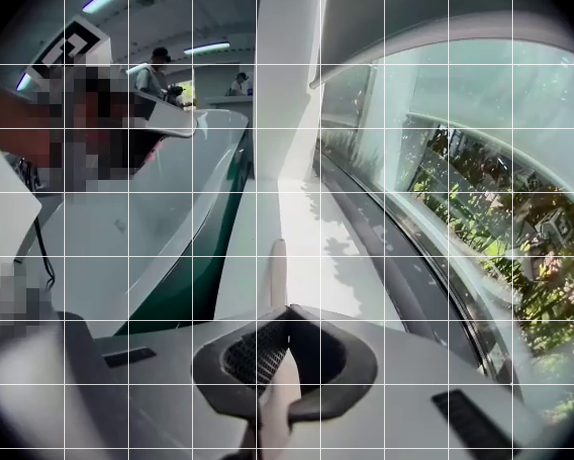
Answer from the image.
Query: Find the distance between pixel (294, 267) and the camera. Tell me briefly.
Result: The range from the camera to pixel (294, 267) is 10.6 inches.
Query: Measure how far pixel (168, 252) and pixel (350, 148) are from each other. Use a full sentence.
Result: The vector from pixel (168, 252) to pixel (350, 148) has a length of 33.1 inches.
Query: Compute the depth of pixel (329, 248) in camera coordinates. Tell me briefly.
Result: The z-distance from the camera to pixel (329, 248) is 12.2 inches.
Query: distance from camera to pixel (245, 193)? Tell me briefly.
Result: Pixel (245, 193) is at a depth of 18.1 inches.
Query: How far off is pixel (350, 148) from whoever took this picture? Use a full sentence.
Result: From where the picture was taken, pixel (350, 148) is about 27.5 inches away.
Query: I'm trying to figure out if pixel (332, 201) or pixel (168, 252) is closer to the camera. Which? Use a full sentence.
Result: Measured from the camera, the closer of pixel (332, 201) and pixel (168, 252) is pixel (168, 252).
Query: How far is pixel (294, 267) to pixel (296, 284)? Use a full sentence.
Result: Pixel (296, 284) lies at a distance from pixel (294, 267) of about 1.4 inches.
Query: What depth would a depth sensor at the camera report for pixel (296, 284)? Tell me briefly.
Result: The camera's distance to pixel (296, 284) comes out to 9.6 inches.
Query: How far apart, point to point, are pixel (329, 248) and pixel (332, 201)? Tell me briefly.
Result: The straight-line distance between pixel (329, 248) and pixel (332, 201) is 7.8 inches.
